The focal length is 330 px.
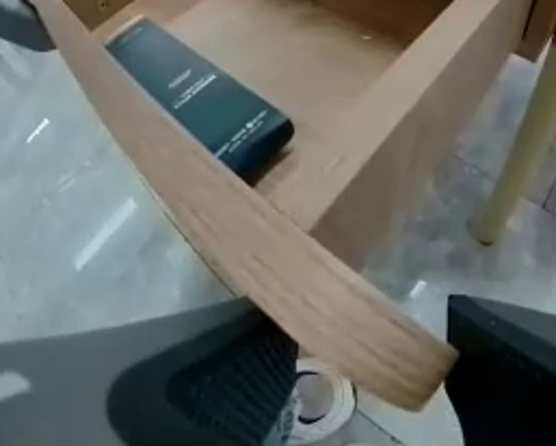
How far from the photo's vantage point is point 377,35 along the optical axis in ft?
0.570

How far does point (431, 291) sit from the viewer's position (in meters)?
0.429

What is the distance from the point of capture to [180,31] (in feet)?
0.786

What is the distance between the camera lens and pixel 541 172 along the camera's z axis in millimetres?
412

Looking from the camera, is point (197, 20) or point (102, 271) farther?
point (102, 271)

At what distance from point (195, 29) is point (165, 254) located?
16.56 inches

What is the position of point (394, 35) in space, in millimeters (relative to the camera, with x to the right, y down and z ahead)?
(67, -112, 166)

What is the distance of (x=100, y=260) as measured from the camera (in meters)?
0.621

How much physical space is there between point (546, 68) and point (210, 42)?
263 millimetres

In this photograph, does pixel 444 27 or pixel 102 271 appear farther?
pixel 102 271

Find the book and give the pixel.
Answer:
(197, 98)

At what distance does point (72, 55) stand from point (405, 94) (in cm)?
15.2

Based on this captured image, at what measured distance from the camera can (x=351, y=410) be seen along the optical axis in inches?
15.45

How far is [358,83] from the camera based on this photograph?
0.171 metres

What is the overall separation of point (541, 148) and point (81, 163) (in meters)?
0.865

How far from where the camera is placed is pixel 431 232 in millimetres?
452

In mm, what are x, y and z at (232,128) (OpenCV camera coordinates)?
(-24, -46, 163)
